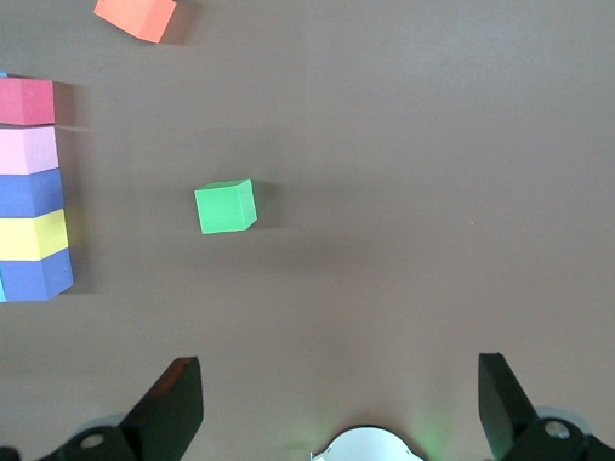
The answer for where the orange cube at (130,5) is vertically in the image relative to the green cube at (225,203) is up.
Horizontal move in the image needed to bring the pink block at (11,151) to the orange cube at (130,5): right.
The horizontal direction the pink block at (11,151) must move in the image to reach the green cube at (225,203) is right.
